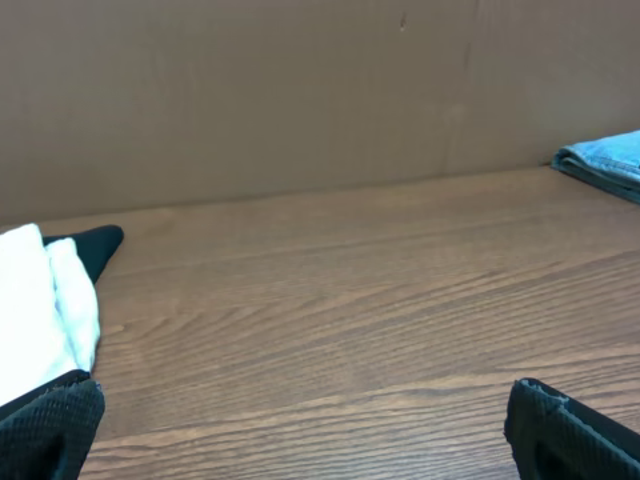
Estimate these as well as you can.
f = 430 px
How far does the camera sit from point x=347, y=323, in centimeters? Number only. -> 37.9
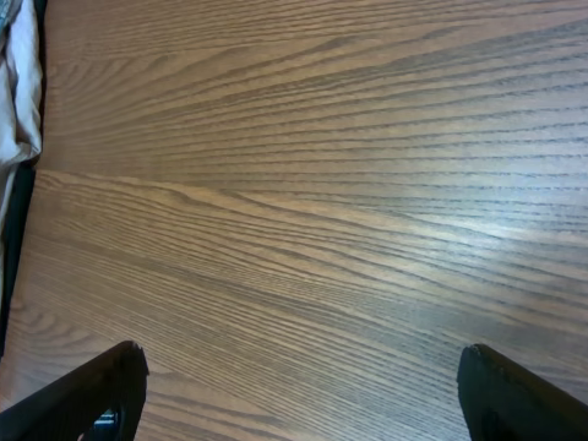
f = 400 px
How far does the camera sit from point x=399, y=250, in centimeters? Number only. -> 25.7
